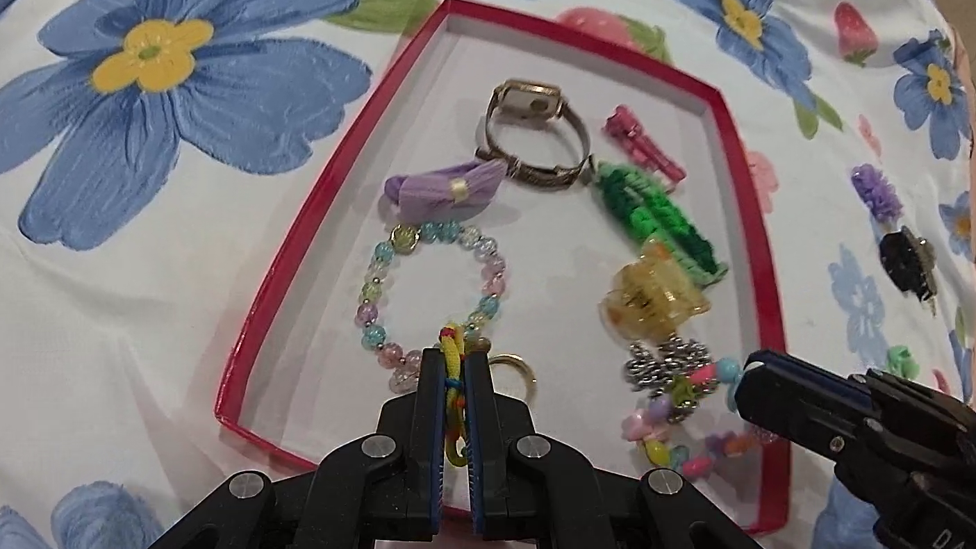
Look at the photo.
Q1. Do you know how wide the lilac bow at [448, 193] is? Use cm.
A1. 2.3 cm

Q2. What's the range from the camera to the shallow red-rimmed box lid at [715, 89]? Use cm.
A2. 25.6 cm

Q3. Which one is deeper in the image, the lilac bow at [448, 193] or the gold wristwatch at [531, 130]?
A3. The gold wristwatch

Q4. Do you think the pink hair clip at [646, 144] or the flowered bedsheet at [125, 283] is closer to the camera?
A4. The flowered bedsheet

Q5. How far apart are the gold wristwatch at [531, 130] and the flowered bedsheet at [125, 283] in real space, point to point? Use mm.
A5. 214 mm

